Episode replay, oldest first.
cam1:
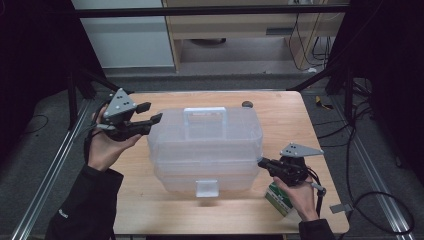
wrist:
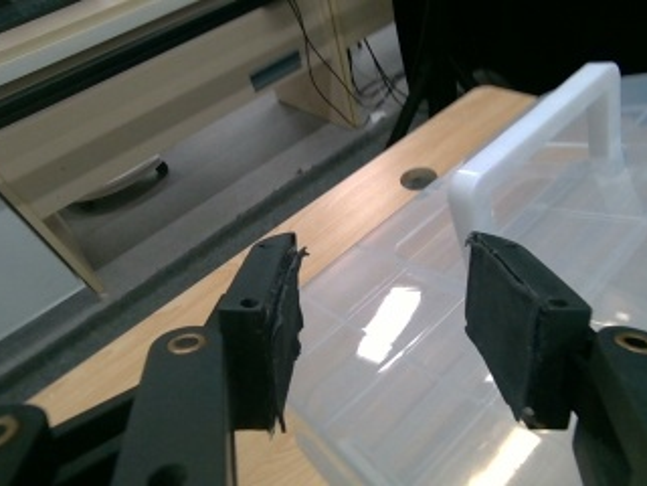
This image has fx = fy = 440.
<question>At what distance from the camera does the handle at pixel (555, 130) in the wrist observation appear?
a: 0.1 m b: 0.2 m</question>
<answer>b</answer>
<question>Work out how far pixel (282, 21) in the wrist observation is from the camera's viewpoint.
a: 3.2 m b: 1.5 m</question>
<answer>b</answer>
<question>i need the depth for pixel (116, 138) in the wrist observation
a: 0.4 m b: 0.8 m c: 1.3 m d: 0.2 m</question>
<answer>c</answer>
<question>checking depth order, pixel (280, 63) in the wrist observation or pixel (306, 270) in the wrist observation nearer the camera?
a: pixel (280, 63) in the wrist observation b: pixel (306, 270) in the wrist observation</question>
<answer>b</answer>
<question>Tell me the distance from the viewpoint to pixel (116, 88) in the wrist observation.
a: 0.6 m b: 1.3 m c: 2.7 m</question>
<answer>b</answer>
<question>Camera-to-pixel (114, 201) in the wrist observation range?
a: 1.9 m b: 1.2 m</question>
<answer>a</answer>
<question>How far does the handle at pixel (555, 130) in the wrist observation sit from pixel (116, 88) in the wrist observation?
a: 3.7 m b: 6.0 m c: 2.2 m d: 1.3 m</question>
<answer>d</answer>
